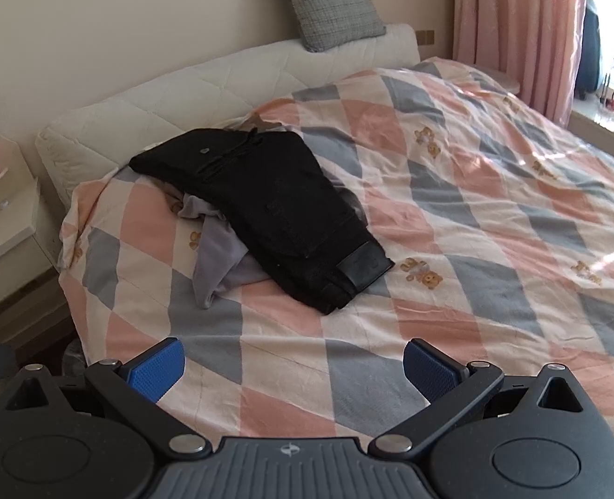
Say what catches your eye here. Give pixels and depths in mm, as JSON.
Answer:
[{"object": "bed", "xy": [504, 236], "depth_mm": 614}, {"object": "lilac garment", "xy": [220, 260], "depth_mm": 504}]

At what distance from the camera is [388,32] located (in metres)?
1.205

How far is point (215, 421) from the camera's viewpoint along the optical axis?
0.402 m

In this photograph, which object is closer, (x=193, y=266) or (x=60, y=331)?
(x=193, y=266)

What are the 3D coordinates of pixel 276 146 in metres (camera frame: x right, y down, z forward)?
(-0.056, -0.194, 0.634)

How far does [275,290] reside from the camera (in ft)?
1.767

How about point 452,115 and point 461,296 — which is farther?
point 452,115

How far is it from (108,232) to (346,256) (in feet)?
1.508

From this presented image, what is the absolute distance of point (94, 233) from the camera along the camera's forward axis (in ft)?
2.072

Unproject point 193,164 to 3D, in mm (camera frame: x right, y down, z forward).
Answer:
(-204, -156, 596)

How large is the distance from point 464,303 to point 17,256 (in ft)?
3.247

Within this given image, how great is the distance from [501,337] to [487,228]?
0.259 m

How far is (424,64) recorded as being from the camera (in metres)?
1.093

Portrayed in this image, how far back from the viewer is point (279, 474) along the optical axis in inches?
1.93

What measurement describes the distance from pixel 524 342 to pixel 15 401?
576 millimetres

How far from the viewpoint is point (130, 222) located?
597 mm

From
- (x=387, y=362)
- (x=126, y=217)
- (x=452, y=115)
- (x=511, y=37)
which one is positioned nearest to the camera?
(x=387, y=362)

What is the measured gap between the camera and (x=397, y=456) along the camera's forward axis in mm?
54
